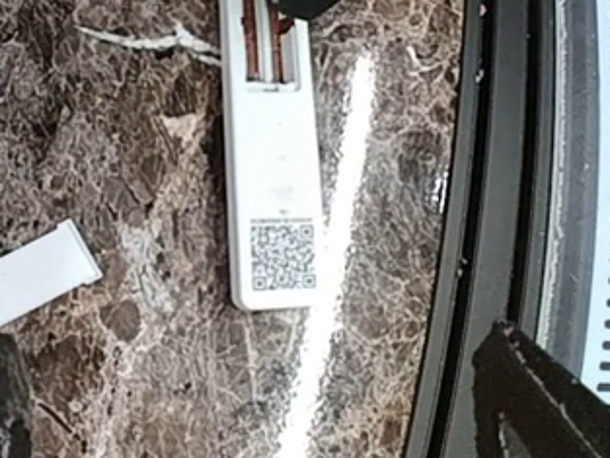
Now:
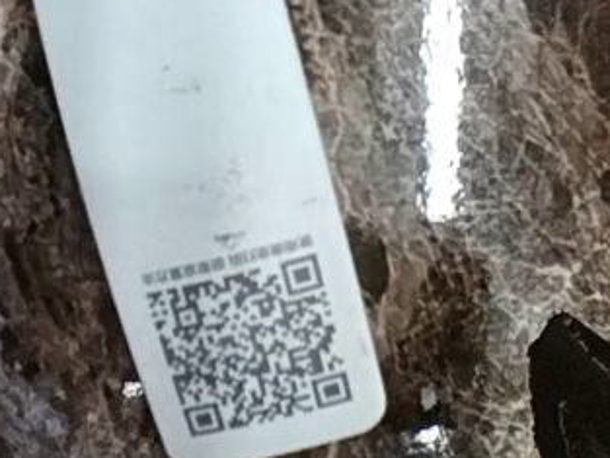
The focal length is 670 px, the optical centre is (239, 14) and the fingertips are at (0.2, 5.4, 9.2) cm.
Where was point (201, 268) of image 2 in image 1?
[272, 221]
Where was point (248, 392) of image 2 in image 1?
[278, 274]
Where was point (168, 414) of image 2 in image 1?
[246, 278]
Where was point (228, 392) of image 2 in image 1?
[271, 273]
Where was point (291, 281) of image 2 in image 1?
[302, 233]
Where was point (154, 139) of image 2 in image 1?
[266, 172]
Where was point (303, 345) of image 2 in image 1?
[302, 259]
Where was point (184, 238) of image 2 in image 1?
[268, 208]
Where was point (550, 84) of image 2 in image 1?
[404, 202]
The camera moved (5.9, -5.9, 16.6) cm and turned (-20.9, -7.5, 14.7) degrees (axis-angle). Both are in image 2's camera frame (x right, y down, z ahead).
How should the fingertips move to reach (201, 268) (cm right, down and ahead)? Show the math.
In image 1: (272, 221)
Lens distortion: large, but it mostly cancels out here
Corrected for the turn = (272, 221) rotated by (20.9, 7.5, -14.7) degrees = (378, -52)
Shift in y = -52 - 268 = -320 px
Pixels from centre = -52 - 14 = -66 px
Depth = (focal length * move down - pixels from centre * move ahead) / shift = (670 * (-5.9) - (-66) * 16.6) / (-320) = (-3953 - (-1095.6)) / (-320) = -2857.4 / (-320) = 8.9 cm
Right of the camera ≈ -0.5 cm
Down from the camera ≈ 3.6 cm
Offset = (right, down, depth) - fingertips = (-0.5, 3.6, 8.9) - (0.2, 5.4, 9.2) = (-0.7, -1.8, -0.3) cm
Between the fingers? no
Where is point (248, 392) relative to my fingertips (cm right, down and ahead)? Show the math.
In image 1: (278, 274)
Lens distortion: large, but it mostly cancels out here
Corrected for the turn = (278, 274) rotated by (20.9, 7.5, -14.7) degrees = (393, -6)
Shift in y = -6 - 392 = -398 px
Pixels from centre = -6 - 14 = -20 px
Depth = (focal length * move down - pixels from centre * move ahead) / shift = (670 * (-5.9) - (-20) * 16.6) / (-398) = (-3953 - (-332)) / (-398) = -3621 / (-398) = 9.1 cm
Right of the camera ≈ 0.1 cm
Down from the camera ≈ 5.8 cm
Offset = (right, down, depth) - fingertips = (0.1, 5.8, 9.1) - (0.2, 5.4, 9.2) = (-0.1, 0.4, -0.1) cm
Between the fingers? yes
